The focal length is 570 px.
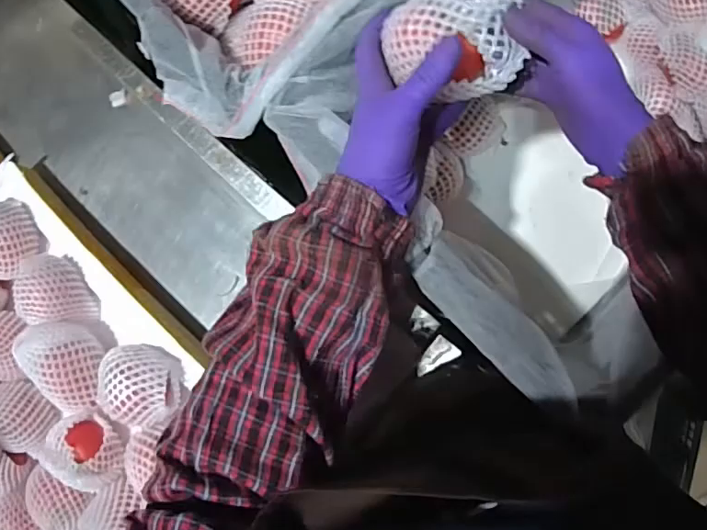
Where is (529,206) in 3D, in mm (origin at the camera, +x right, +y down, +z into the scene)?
(200, -65, 622)

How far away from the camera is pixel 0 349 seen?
0.512 meters

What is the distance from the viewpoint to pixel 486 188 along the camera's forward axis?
63.5 cm

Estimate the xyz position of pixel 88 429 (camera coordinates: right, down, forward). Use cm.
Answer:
(-26.1, 16.7, 50.0)

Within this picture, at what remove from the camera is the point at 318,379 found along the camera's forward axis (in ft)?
1.090

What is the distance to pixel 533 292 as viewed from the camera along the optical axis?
2.000 ft

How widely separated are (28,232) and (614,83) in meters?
0.583

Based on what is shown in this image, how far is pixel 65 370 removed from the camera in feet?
1.586

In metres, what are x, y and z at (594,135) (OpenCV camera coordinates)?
(0.147, -0.077, 0.315)

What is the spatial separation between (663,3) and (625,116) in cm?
33.5

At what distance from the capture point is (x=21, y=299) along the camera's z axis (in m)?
0.494

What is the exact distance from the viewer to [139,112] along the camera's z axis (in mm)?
592

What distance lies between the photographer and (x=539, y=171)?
62.5cm

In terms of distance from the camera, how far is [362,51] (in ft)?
1.220
